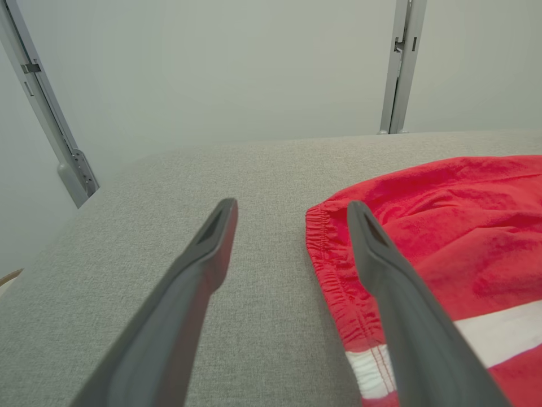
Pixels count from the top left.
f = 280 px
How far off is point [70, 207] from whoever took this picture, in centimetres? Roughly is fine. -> That's 80 cm.
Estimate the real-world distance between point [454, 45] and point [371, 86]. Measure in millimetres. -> Straight line: 242 mm.
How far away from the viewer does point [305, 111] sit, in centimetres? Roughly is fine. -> 82 cm, roughly.
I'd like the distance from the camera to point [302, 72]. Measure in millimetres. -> The depth is 757 mm.
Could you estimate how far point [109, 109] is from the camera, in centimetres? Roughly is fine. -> Point [109, 109] sits about 82 cm away.
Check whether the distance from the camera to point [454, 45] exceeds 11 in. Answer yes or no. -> Yes
